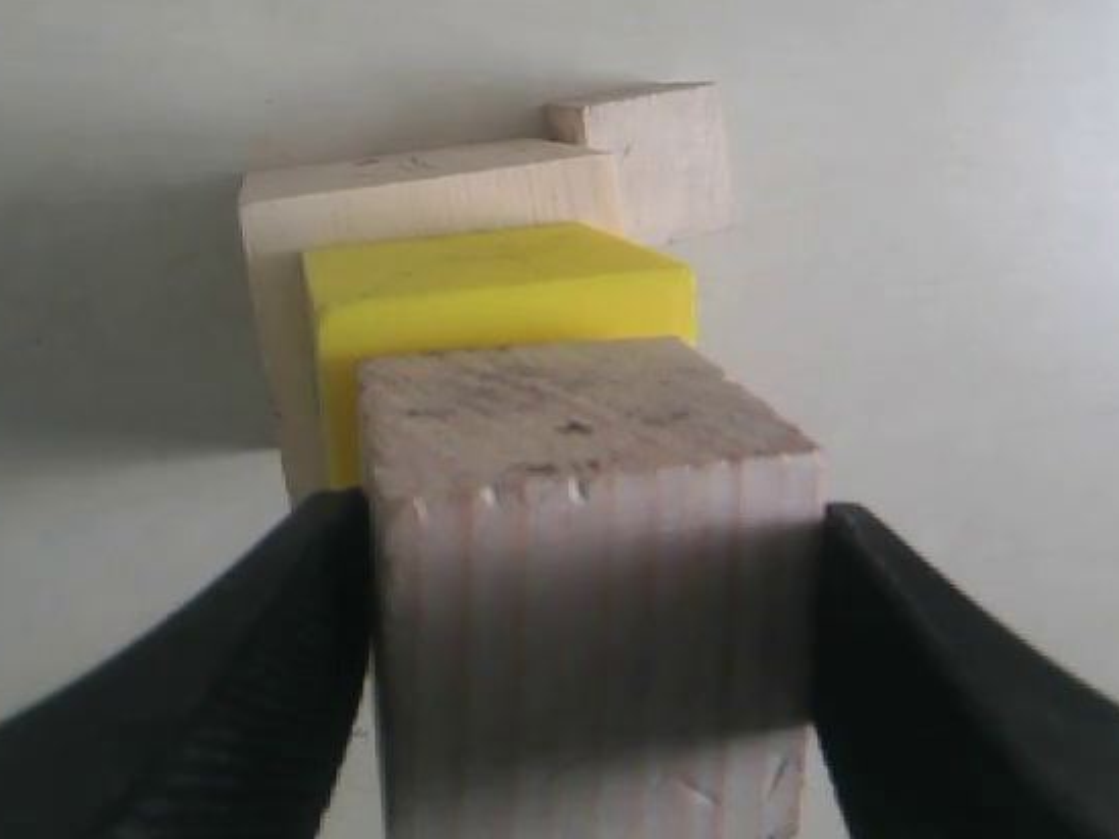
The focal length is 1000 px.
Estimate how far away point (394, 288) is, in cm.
15.6
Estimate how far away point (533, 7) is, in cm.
28.1
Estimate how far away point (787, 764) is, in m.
0.119
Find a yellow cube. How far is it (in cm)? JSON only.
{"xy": [543, 284], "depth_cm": 15.6}
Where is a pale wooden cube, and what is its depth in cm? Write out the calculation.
Position in the image: (598, 514)
Opposite edges: (378, 588), (810, 588)
Apparent size = 810 − 378 = 432 px
Actual size ≈ 4.8 cm
Distance from the camera = focal length × actual size ÷ apparent size = 1000 × 4.8 ÷ 432 = 11.1 cm
